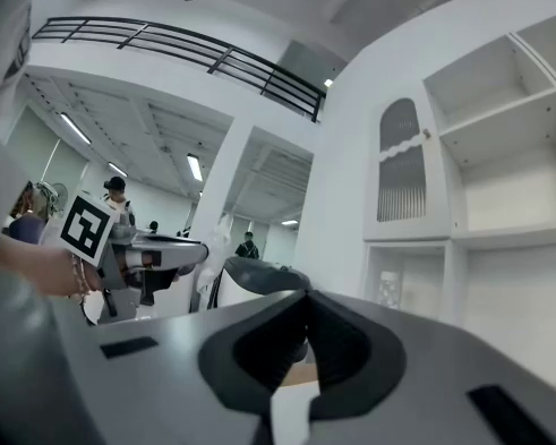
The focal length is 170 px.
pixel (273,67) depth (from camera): 2082 mm.
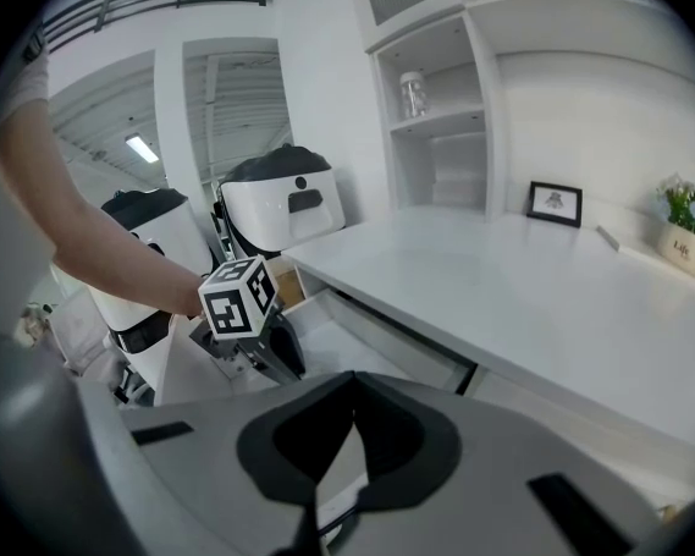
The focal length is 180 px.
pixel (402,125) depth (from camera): 390 mm.
